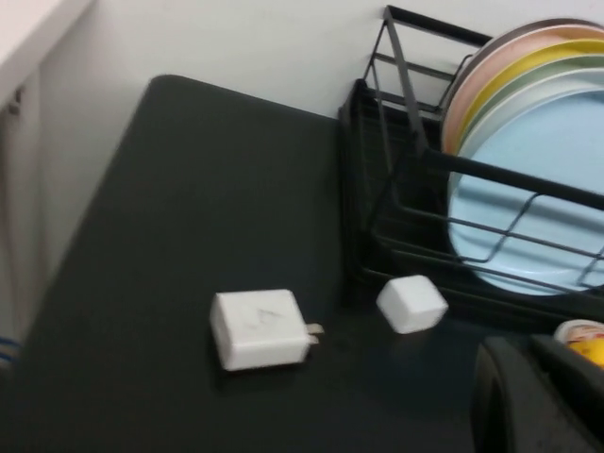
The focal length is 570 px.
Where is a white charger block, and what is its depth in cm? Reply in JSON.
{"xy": [411, 304], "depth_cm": 43.7}
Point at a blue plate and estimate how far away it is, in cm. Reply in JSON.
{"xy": [552, 142], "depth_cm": 45.3}
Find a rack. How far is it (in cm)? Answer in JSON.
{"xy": [394, 169], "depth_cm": 46.7}
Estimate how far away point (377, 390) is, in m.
0.40
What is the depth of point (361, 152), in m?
0.61
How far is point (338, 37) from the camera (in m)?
0.69
